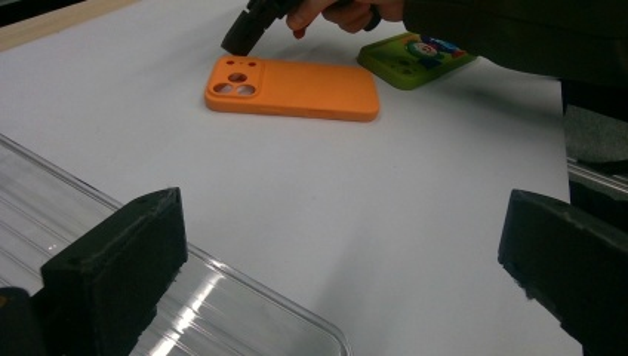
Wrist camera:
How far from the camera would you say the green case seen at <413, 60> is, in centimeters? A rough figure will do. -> 35 centimeters
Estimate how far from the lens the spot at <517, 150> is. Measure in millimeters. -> 282 millimeters
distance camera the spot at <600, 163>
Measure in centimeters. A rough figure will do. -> 131 centimeters
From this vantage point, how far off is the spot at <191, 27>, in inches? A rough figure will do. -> 15 inches
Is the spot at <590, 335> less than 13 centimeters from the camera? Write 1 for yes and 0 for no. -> 1
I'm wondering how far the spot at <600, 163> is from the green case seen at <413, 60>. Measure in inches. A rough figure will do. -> 57 inches
